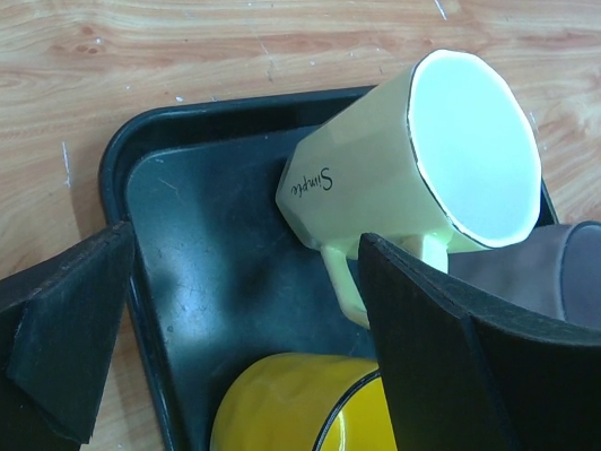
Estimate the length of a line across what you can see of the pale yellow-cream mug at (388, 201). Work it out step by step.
Physical size ≈ 12.0 cm
Edges: (310, 249), (526, 117)
Size in pixels = √((526 - 310)² + (249 - 117)²) = 253 px
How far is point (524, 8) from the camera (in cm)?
46.6
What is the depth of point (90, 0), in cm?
23.3
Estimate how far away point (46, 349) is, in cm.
8.7
